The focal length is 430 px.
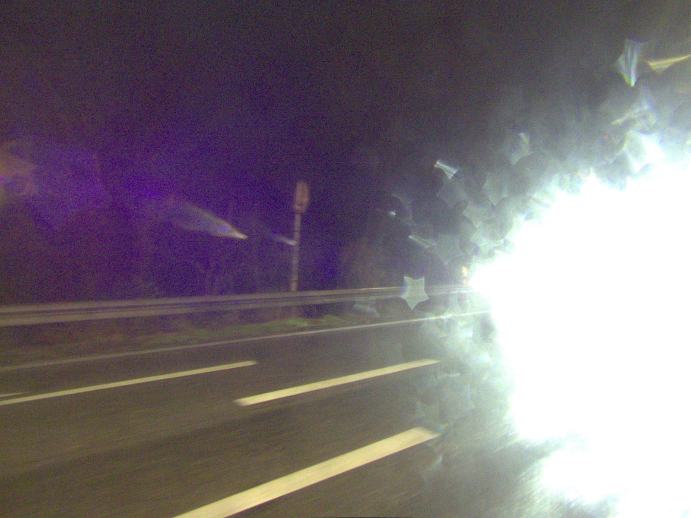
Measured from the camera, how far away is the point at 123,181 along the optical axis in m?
17.7

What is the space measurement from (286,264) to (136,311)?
9.66m

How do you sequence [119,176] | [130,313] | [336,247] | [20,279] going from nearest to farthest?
1. [130,313]
2. [20,279]
3. [119,176]
4. [336,247]

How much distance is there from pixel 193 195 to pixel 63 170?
146 inches

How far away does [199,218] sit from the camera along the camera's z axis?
44.5 ft

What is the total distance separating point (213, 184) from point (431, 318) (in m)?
8.34

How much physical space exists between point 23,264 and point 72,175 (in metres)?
4.72

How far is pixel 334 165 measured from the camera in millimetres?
20628

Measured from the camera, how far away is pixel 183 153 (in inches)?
561

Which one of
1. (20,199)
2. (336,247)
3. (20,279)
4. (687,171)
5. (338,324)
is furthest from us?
(687,171)

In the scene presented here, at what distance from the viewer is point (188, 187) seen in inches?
645

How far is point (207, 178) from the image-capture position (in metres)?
14.3

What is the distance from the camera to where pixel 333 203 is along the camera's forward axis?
2167cm

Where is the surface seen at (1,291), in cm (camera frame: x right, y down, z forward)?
(-914, 82, 1188)

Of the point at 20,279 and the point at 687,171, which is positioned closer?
the point at 20,279

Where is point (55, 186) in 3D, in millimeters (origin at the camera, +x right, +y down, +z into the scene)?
(-8662, -2097, 13254)

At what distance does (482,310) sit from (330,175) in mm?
12448

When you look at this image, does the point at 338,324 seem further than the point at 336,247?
No

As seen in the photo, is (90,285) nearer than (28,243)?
No

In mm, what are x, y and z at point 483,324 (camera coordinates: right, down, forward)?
(3257, 1485, 9966)

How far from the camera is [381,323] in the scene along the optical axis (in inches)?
401

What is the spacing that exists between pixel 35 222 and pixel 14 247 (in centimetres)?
74

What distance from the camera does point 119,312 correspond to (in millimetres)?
7419
